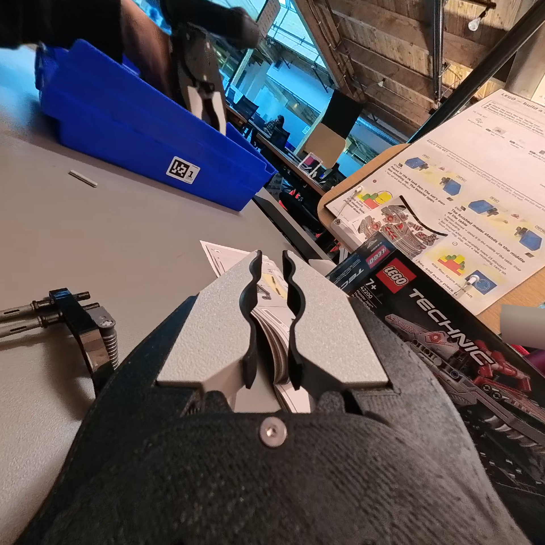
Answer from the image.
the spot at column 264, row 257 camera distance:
14.4 inches
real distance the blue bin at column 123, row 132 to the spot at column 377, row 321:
12.7 inches
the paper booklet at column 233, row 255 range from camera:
12.1 inches
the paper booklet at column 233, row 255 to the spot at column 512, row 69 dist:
151.5 inches
